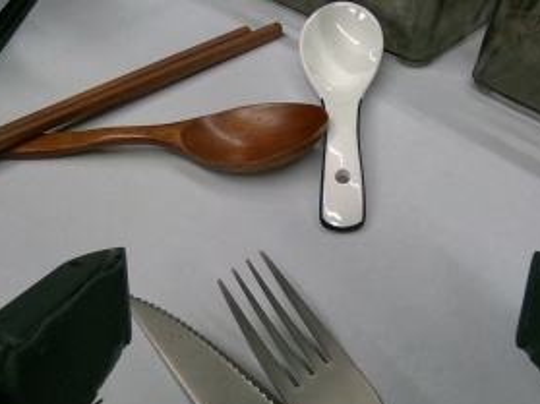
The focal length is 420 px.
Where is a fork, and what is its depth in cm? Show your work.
Pixel: (324, 389)
Opposite edges: (279, 394), (340, 346)
Size in pixels = sqrt((340 - 279)^2 + (394 - 346)^2) = 78 px
Actual size: about 2.4 cm
Depth = focal length * actual size / size in pixels = 420 * 2.4 / 78 = 12.9 cm
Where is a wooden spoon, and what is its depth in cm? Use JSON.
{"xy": [250, 140], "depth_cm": 17.8}
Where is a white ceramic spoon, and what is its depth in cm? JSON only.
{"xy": [341, 33], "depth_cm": 21.7}
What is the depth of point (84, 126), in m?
0.215
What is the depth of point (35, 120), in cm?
20.2
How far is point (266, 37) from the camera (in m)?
0.243
